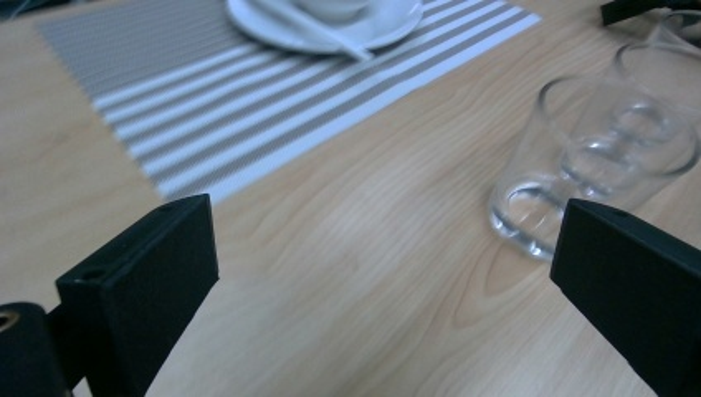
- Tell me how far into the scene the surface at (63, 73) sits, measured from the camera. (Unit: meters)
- 0.302 meters
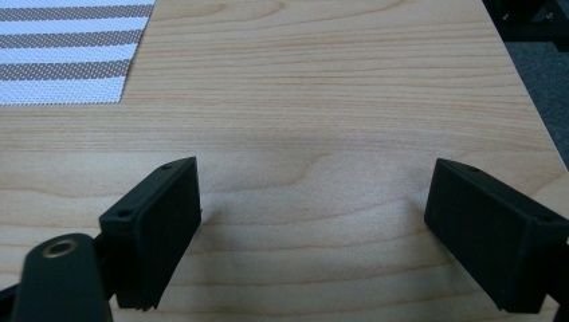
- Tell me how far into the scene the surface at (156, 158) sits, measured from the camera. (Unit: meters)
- 0.119 meters
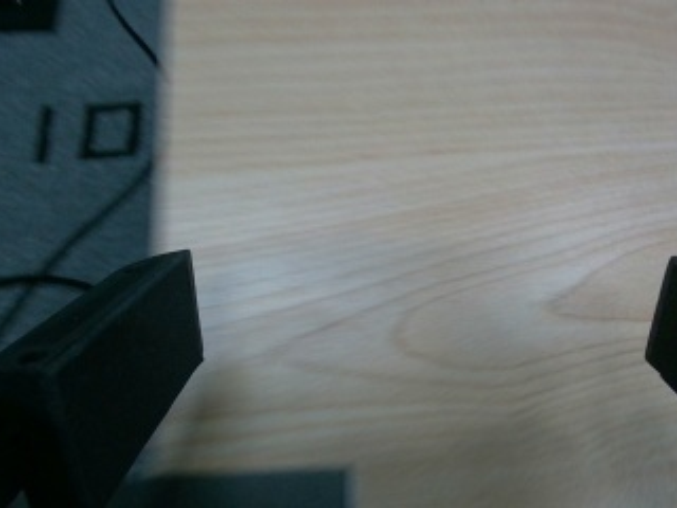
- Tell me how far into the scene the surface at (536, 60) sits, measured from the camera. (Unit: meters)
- 0.163 meters
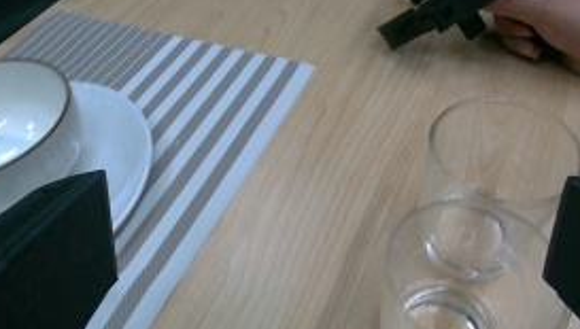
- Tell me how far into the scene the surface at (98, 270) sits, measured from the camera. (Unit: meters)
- 0.086 meters
